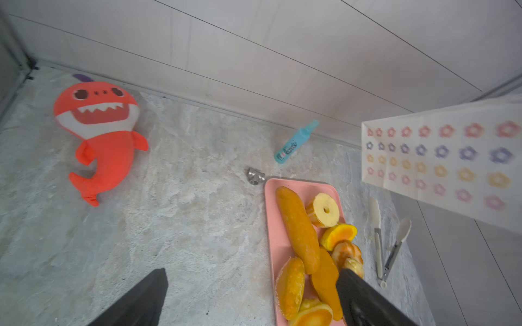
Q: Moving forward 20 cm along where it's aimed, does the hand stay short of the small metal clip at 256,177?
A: Yes
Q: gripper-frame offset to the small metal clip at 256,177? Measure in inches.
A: Right by 0.6 in / down by 5.8 in / forward by 14.8 in
